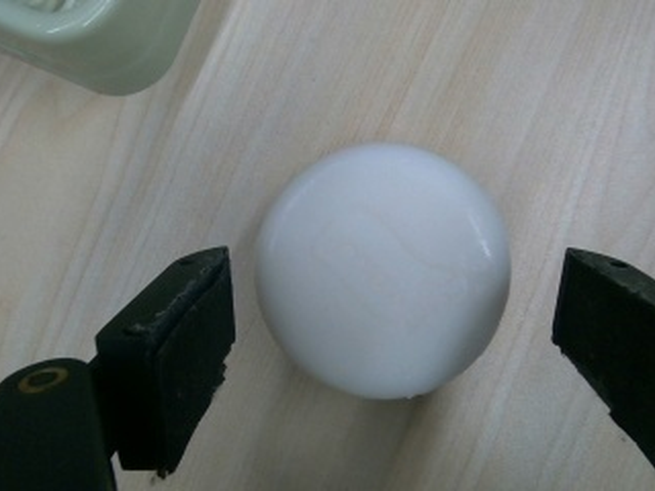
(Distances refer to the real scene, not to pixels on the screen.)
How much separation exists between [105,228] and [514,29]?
0.149 meters

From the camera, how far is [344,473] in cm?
13.9

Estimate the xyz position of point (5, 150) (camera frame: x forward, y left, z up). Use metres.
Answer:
(0.153, 0.106, 0.031)

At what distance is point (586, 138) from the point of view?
0.453ft

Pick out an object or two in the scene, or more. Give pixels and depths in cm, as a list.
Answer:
- white ball [383, 269]: 10.7 cm

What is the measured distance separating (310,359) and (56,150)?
112 mm

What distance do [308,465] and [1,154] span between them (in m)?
0.142

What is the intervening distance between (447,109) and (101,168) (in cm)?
11.5

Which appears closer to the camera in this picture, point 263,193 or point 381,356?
point 381,356

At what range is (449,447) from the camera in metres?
0.137

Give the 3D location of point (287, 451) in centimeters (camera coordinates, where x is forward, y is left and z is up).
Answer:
(14.1, 1.2, -6.5)

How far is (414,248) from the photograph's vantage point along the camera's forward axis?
0.351 ft

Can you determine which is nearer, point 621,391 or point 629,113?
point 621,391

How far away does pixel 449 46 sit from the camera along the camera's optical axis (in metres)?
0.143

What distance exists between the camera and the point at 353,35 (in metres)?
0.146

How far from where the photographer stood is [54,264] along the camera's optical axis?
0.149 m

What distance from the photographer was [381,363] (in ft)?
0.349

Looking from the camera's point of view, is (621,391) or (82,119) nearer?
(621,391)
